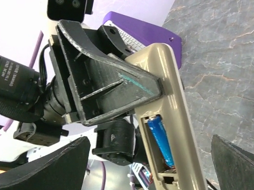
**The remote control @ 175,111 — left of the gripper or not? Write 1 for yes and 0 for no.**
0

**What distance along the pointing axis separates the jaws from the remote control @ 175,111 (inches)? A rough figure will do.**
1 in.

